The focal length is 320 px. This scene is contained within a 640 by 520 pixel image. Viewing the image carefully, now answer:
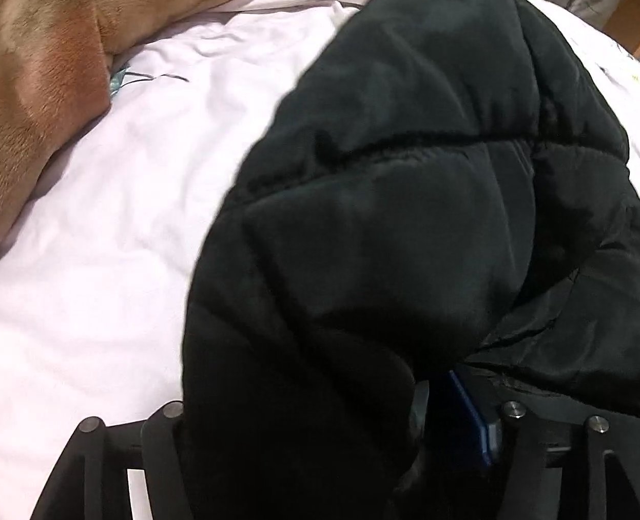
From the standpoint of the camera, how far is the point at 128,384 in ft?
0.577

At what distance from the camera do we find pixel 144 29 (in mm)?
265

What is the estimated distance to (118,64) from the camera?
0.263m

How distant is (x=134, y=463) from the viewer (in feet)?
0.203

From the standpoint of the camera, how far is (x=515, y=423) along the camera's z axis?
0.208 feet

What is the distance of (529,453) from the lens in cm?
5.2

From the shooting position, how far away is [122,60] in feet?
0.873

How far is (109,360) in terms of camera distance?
0.181m

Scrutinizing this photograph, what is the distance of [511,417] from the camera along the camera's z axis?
6.6cm
